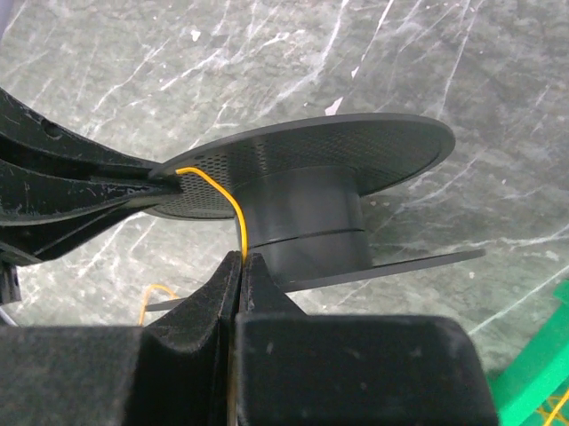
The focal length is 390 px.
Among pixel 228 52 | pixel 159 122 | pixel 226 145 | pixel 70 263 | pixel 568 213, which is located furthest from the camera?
pixel 70 263

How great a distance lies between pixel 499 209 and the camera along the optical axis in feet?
0.993

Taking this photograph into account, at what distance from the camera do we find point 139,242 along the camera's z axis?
426mm

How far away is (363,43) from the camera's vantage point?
0.343 meters

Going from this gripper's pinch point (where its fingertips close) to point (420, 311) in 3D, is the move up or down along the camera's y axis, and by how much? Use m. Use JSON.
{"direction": "down", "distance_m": 0.063}

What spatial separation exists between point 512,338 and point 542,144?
0.146 m

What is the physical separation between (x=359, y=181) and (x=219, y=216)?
0.120m

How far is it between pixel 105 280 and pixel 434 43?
1.369 ft

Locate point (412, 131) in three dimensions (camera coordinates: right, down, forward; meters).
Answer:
(0.063, -0.040, 0.194)

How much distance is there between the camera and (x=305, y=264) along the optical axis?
0.678 ft

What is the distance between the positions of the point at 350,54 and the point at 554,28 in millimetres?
150

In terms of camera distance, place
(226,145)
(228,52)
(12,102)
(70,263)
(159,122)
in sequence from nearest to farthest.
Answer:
1. (12,102)
2. (226,145)
3. (228,52)
4. (159,122)
5. (70,263)

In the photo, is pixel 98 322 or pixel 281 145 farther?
pixel 98 322

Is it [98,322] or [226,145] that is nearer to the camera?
[226,145]

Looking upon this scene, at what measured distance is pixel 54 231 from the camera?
0.542 ft

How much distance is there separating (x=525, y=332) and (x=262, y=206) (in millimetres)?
226

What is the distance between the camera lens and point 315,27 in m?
0.359

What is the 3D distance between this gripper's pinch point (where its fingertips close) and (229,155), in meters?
0.054

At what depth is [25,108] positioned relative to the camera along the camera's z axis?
0.134 metres

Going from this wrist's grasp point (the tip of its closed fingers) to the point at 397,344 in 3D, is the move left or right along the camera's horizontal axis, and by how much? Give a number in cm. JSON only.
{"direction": "right", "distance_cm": 2.4}

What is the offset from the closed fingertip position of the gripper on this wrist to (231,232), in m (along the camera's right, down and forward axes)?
(-0.039, 0.001, 0.235)

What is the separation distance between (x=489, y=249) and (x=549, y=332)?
68 mm

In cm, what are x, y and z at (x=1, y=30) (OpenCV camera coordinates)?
(-41.1, -26.5, 52.8)

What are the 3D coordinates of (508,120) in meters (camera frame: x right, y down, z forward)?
(0.170, -0.071, 0.302)

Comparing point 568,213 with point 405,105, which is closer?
point 568,213

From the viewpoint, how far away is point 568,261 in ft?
0.940

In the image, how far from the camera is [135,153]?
43.1 cm
